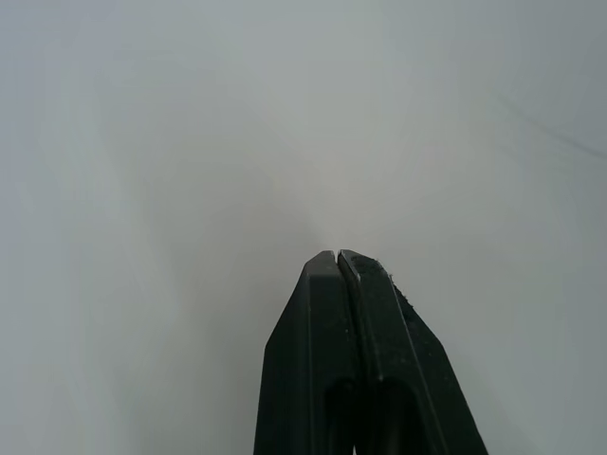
Query: For the log: distance between the surface at column 278, row 354 and the surface at column 386, row 344 (mm)? Digits only.
Result: 18
Query: Let me know the depth of the surface at column 275, row 336. Answer in mm. Digits only.
Result: 68
Query: Can you tell how far the surface at column 278, row 354 is from the camera (mm)? Digits only.
Result: 64
Query: please estimate depth for the surface at column 371, row 296
Answer in mm. Digits only.
Result: 69
Query: Quick one: depth of the surface at column 401, row 334 (mm)? Digits only.
Result: 62
Query: How far is the surface at column 386, row 344 from where the picture was taken (mm)? Digits only.
Result: 60
